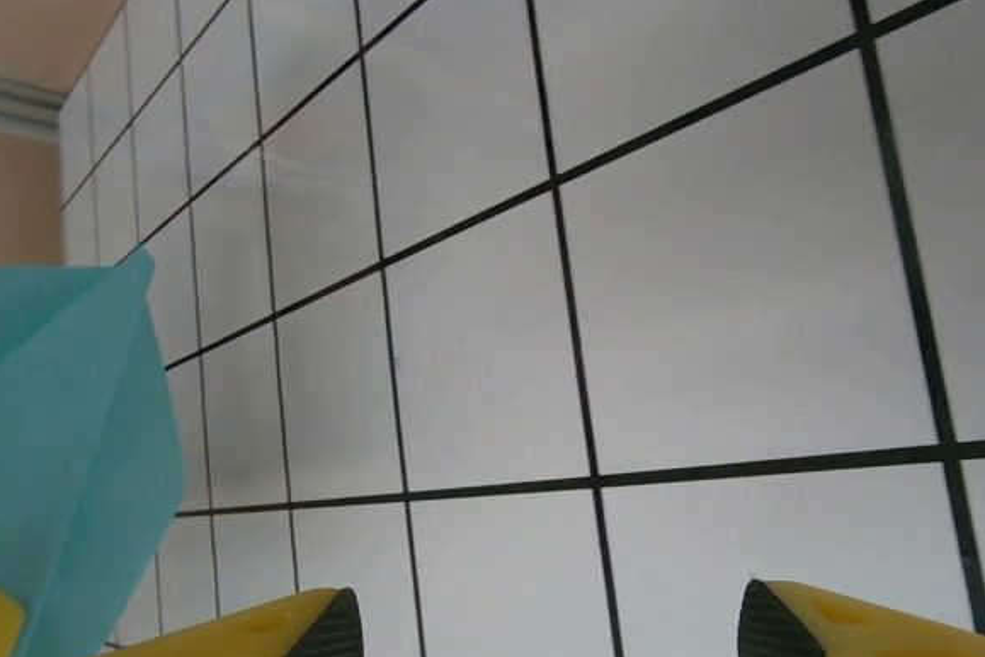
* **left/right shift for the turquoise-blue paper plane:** 0.177 m to the left
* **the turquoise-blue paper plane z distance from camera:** 0.259 m
